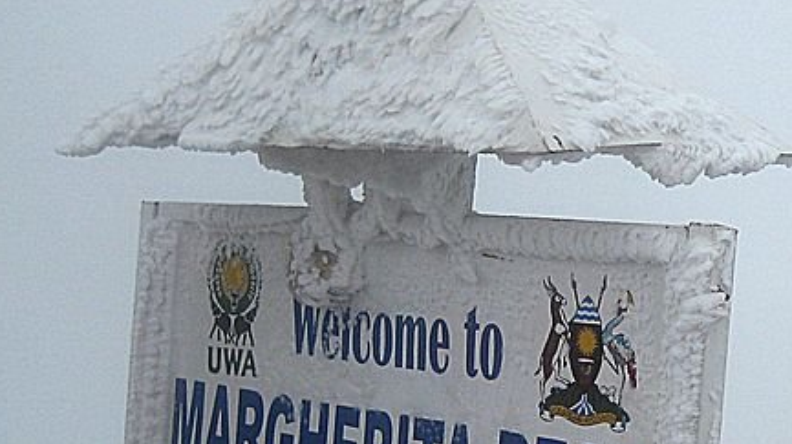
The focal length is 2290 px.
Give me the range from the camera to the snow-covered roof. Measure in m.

3.74 m

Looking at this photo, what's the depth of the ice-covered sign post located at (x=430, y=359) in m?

4.00 m

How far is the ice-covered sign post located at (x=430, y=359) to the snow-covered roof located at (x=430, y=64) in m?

0.54 m

